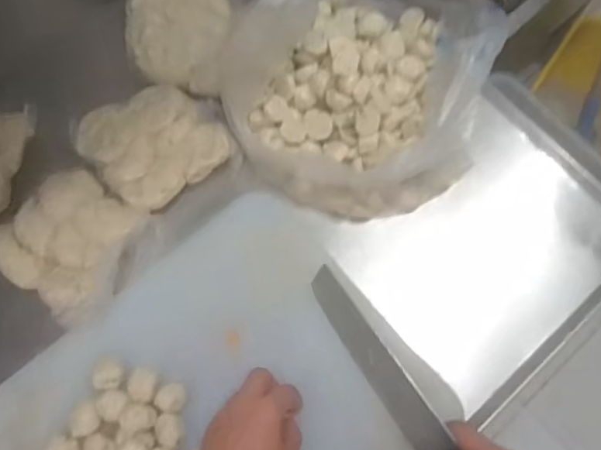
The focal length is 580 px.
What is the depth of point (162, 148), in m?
0.65
